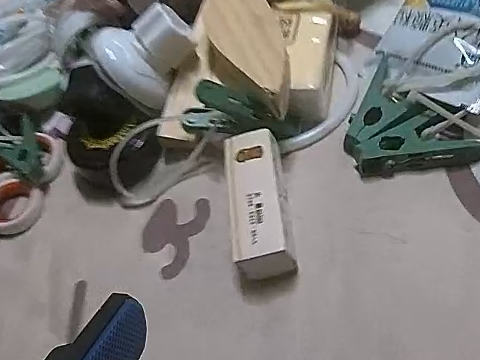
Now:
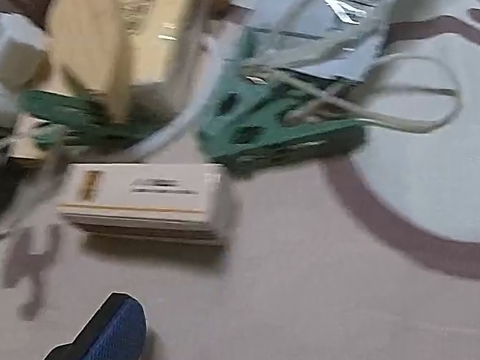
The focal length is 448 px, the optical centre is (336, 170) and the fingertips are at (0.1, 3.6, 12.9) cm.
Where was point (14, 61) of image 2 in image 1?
[168, 49]
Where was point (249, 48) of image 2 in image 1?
[385, 70]
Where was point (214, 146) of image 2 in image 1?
[365, 150]
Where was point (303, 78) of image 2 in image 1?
[436, 102]
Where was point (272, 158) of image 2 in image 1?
[409, 164]
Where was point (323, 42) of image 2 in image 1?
[452, 75]
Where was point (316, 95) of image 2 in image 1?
[447, 117]
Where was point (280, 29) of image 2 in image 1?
[414, 59]
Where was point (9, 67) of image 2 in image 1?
[163, 54]
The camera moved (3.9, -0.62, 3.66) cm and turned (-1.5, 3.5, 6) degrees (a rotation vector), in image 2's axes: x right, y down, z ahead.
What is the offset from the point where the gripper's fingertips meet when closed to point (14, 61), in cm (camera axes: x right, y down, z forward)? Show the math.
In image 1: (168, 49)
Lens distortion: too large to triangulate
Depth by eye ≈ 14.3 cm
Right of the camera ≈ -13.1 cm
Down from the camera ≈ -4.4 cm
Offset = (right, down, depth) − fingertips = (-13.1, -4.4, 14.3) − (0.1, 3.6, 12.9) = (-13.2, -8.0, 1.4) cm
Between the fingers? no
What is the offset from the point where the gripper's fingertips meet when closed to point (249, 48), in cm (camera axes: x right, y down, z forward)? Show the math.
In image 1: (385, 70)
Lens distortion: small
Without the rotation = (385, 70) rotated by (1.5, -3.5, -6) degrees = (346, 55)
Parallax in x = 346 − 249 = 97 px
Pixels from centre = 346 − 336 = 10 px
Depth = (focal length × move right − pixels from centre × move ahead) ÷ parallax = (448 × 3.9 − 10 × 3.66) ÷ 97 = (1747.2 − 36.6) ÷ 97 = 1710.6 ÷ 97 = 17.6 cm
Right of the camera ≈ -3.6 cm
Down from the camera ≈ -5.0 cm
Offset = (right, down, depth) − fingertips = (-3.6, -5.0, 17.6) − (0.1, 3.6, 12.9) = (-3.7, -8.6, 4.7) cm
Between the fingers? no
